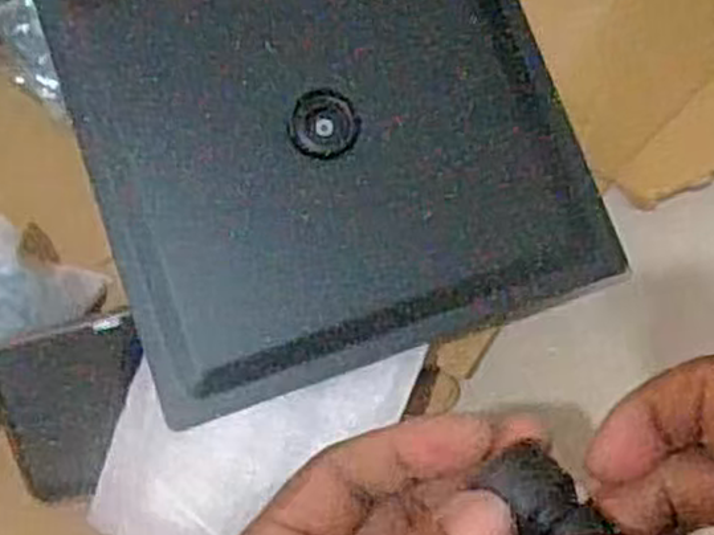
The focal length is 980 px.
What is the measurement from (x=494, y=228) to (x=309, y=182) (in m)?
0.079

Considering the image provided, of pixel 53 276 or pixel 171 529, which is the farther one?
pixel 53 276

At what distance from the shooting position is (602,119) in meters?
0.414

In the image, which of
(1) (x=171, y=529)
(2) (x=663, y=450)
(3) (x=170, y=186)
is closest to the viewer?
(2) (x=663, y=450)

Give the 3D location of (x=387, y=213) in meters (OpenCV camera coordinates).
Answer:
(0.013, -0.022, 0.403)

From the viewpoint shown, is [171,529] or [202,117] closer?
[171,529]

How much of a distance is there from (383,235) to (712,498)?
0.176 m

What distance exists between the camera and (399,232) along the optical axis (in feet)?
1.322

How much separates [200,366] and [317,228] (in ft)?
0.240

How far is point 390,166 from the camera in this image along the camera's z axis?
0.403 metres

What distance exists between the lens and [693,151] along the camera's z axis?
410 mm

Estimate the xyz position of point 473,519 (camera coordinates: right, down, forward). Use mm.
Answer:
(31, 67, 262)

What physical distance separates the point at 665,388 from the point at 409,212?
6.30 inches

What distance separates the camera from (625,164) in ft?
1.355

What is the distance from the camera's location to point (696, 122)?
0.412 m

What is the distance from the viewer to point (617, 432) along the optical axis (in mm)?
273

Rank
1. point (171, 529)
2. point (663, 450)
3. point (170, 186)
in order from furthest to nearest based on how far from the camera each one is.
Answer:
point (170, 186) → point (171, 529) → point (663, 450)

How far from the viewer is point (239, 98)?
399 mm

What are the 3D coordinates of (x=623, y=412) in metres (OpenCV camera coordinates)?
(0.073, 0.040, 0.272)

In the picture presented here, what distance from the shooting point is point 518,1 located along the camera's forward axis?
41.6 cm

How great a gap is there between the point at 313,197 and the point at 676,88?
0.528 feet

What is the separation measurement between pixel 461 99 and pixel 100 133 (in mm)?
148
